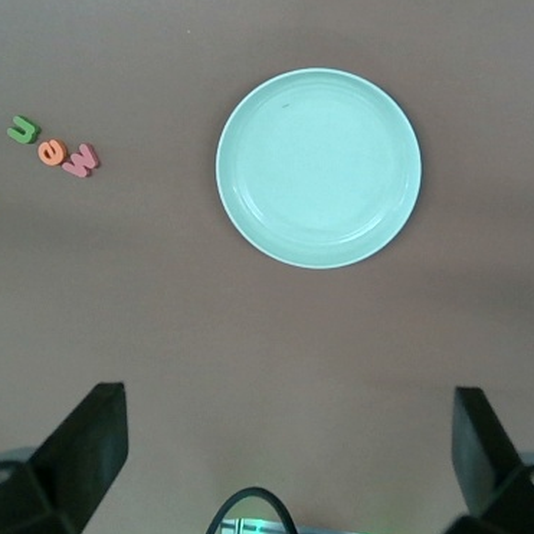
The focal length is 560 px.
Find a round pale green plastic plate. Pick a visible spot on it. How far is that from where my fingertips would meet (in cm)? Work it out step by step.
Where the fingertips would meet: pixel (295, 399), depth ≈ 16.4 cm
Round pale green plastic plate: pixel (317, 157), depth ≈ 55.7 cm
Forward = object depth - fingertip depth = 55.7 - 16.4 = 39.3 cm
Right of the fingertips ≈ -0.4 cm
Down from the fingertips ≈ -9.9 cm
Straight-line distance = √(forward² + right² + down²) = √(39.3² + (-0.4)² + (-9.9)²) = 40.5 cm
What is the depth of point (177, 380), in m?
0.634
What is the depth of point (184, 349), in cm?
62.3
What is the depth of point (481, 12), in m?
0.520
